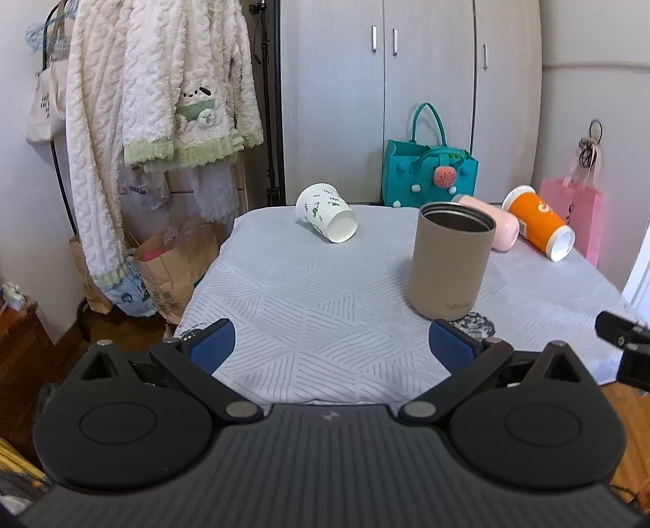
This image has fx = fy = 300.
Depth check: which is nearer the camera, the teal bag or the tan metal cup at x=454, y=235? The tan metal cup.
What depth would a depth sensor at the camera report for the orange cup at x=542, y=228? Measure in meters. Approx. 0.398 m.
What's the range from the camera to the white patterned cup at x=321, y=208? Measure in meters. Approx. 0.422 m.
